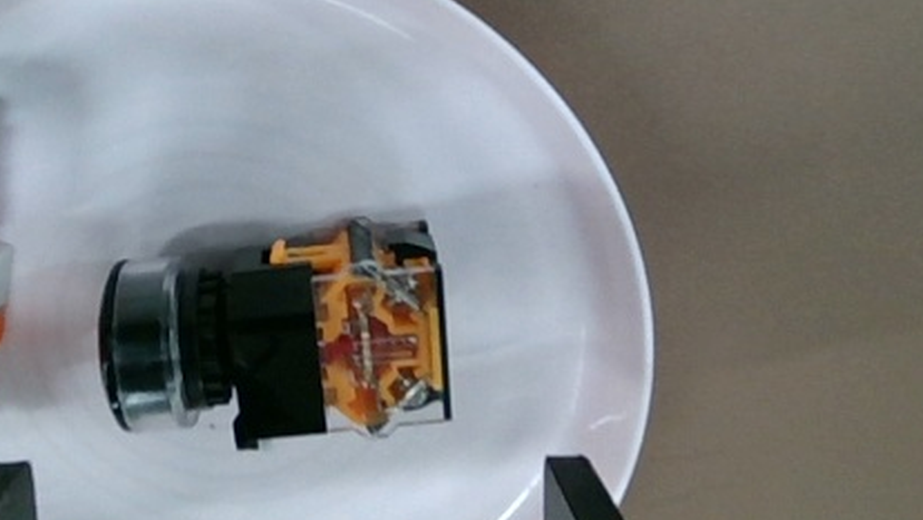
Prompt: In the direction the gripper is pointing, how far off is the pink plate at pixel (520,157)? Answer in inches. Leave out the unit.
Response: 0.9

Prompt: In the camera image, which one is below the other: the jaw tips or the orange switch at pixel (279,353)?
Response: the jaw tips

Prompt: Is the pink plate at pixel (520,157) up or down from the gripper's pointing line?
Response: up

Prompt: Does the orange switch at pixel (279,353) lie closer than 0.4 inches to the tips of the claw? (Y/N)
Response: N

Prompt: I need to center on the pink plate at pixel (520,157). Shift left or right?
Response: right

